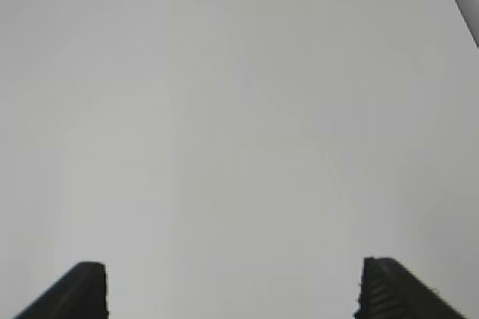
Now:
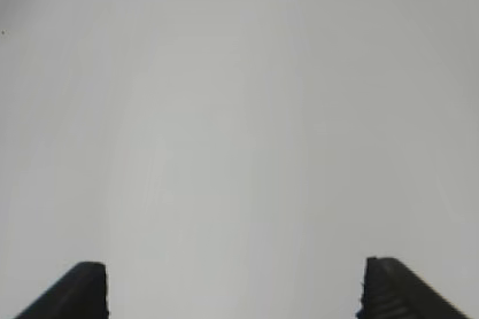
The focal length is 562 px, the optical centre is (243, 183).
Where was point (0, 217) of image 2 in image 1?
out of view
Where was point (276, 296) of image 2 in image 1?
out of view
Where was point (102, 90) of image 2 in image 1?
[14, 149]
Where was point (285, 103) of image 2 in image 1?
[188, 162]
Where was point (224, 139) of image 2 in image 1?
[131, 192]
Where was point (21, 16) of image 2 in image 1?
out of view
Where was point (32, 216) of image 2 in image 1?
out of view
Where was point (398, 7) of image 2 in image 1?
[286, 87]
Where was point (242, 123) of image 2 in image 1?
[149, 178]
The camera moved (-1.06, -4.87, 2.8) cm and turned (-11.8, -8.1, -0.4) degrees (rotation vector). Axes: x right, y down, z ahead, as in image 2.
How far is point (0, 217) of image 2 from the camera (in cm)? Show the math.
In image 1: out of view, so can't triangulate
Depth ~ 36.5 cm
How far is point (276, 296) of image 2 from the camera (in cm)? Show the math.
In image 1: out of view, so can't triangulate
Depth ~ 34.0 cm
